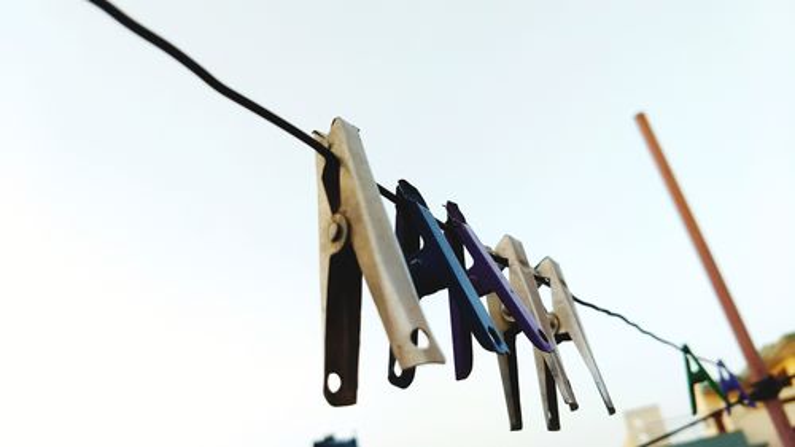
**Question:** Estimate the camera's range to the white clothespin near <542, 358>.
A. 0.523 metres
B. 0.264 metres
**Answer:** B

**Question:** Calculate the distance from the white clothespin near <542, 358> to the clothespin near <353, 258>.
A. 0.116 metres
B. 0.196 metres
**Answer:** A

**Question:** How far off is the clothespin near <353, 258> from whoever took this picture?
A. 0.277 metres
B. 0.176 metres
C. 0.684 metres
D. 0.435 metres
**Answer:** B

**Question:** Guess how far the spot at pixel <342, 301> is from the lens.
A. 0.273 metres
B. 0.177 metres
**Answer:** B

